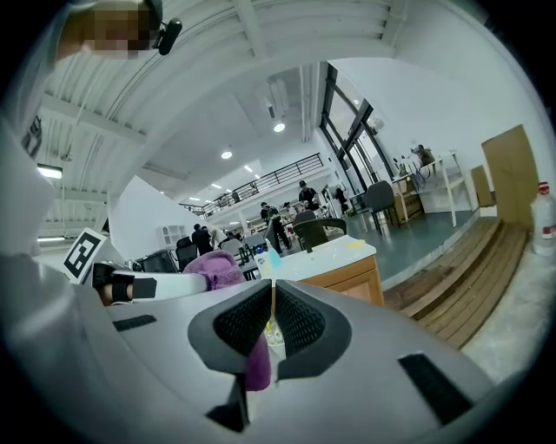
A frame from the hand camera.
viewer distance to pixel (x=314, y=166): 5.94 meters
pixel (x=158, y=251) depth: 1.97 meters
depth order pixel (x=383, y=158) vs pixel (x=199, y=196) - farther: pixel (x=199, y=196)
closest between pixel (x=379, y=183) and pixel (x=221, y=140): pixel (x=379, y=183)
pixel (x=217, y=264) depth (from camera): 0.16 meters
